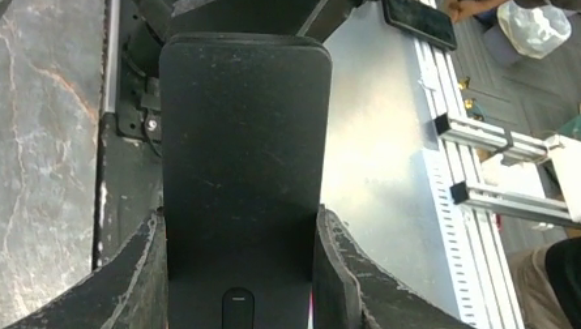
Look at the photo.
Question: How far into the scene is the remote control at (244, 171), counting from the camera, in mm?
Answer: Close to 131 mm.

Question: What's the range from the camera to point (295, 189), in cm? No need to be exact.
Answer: Depth: 13 cm.

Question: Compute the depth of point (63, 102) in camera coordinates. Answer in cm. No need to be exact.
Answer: Depth: 54 cm.

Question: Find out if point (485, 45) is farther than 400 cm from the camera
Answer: No

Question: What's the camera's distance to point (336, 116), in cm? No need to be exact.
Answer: 75 cm.

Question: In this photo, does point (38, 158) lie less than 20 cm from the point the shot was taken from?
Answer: No

